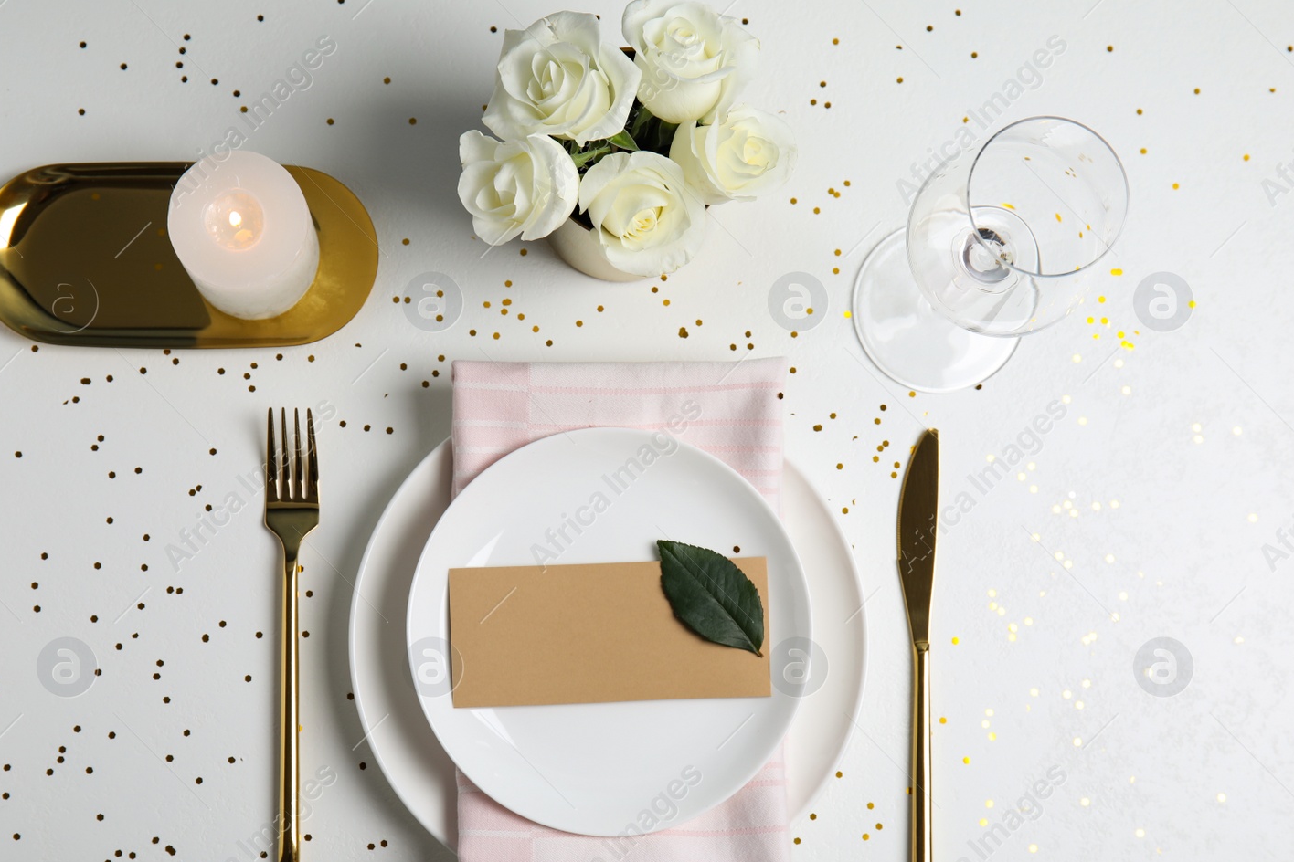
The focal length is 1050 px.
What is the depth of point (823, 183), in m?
0.547
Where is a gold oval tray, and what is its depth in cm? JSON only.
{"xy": [132, 266], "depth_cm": 52.1}
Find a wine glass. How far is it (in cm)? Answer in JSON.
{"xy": [989, 251], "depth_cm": 48.4}
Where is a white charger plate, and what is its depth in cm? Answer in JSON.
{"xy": [401, 699], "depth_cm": 49.3}
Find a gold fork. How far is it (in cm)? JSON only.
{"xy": [291, 530], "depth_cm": 51.1}
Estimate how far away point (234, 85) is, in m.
0.544
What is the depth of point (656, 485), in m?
0.499
